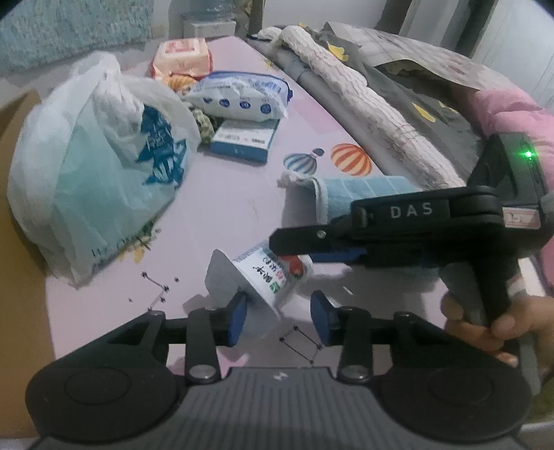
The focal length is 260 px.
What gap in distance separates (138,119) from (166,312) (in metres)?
0.17

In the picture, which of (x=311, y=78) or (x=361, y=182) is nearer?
(x=361, y=182)

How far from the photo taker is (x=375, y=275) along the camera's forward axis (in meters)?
0.24

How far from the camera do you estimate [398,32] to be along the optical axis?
158.8 centimetres

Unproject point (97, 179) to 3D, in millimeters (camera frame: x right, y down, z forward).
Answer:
(-137, -43, 156)

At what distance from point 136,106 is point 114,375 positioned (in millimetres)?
212

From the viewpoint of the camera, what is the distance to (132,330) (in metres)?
0.08

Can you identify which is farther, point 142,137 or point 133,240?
point 133,240

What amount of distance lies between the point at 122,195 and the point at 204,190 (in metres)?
0.10

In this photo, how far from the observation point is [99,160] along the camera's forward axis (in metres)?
0.15

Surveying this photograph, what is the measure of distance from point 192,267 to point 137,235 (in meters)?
0.07

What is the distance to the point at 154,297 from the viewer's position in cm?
19.8

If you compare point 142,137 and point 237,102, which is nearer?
point 142,137

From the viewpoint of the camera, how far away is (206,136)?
0.918 ft

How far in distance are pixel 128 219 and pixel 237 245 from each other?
0.332ft

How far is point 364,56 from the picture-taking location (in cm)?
42.9

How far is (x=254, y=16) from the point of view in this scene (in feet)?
3.96

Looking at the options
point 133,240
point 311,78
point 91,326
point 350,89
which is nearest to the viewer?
point 91,326

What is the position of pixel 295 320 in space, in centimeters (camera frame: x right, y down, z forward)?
(1.2, 6.9, 20.8)

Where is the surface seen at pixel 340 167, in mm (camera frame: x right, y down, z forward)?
(76, -88, 311)

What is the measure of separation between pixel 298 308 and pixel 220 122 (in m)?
0.25

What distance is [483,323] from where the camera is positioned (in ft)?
0.41

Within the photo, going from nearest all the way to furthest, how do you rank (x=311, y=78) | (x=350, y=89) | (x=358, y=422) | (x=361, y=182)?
(x=358, y=422), (x=361, y=182), (x=350, y=89), (x=311, y=78)
